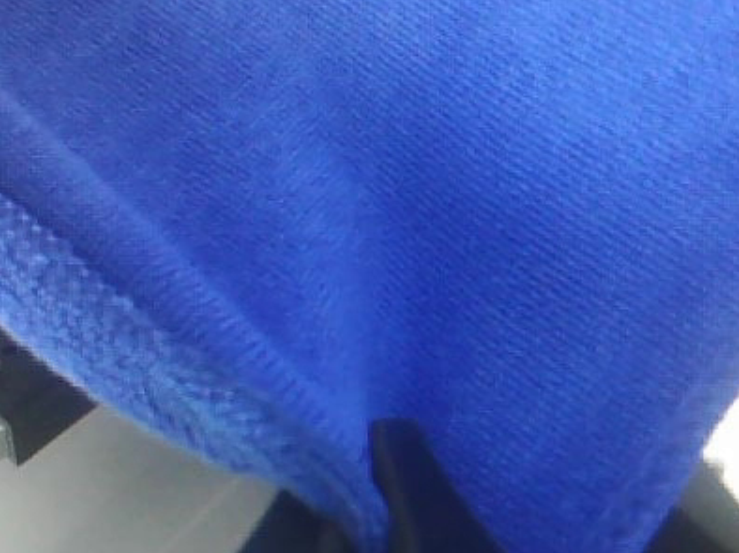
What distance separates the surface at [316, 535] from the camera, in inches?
roughly 3.5 inches
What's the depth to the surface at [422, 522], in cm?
roughly 9.2 centimeters
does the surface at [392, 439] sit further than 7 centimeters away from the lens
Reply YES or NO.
YES
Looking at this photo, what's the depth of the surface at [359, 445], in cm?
roughly 11.0 centimeters
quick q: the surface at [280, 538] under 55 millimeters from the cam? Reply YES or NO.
NO
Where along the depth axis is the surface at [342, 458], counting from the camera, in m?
roughly 0.104 meters
